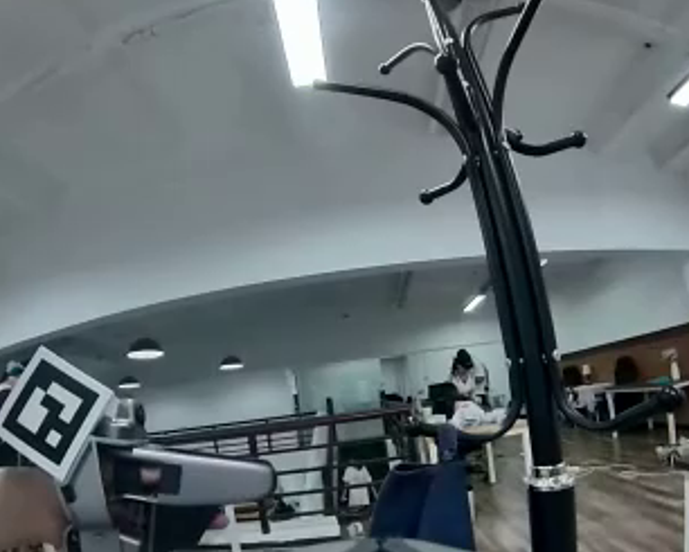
Query: Would pixel [424, 334] be more than 2 meters from the camera in this shot? Return a boolean.
Result: true
Query: From where this photo was taken, how far away is pixel [75, 424] (m)?
Result: 0.16
Query: Measure pixel [424, 334] to pixel [84, 212], straight line. (Unit: m)
Result: 3.99
Query: Depth ordering question: pixel [352, 134] in front of pixel [316, 359] relative to the camera? Return a boolean.
Result: true
Query: Between pixel [206, 381] and pixel [251, 483], which is at greater depth?
Result: pixel [206, 381]
Query: How distant is pixel [316, 359] from pixel [206, 381] (m)?
Result: 1.50
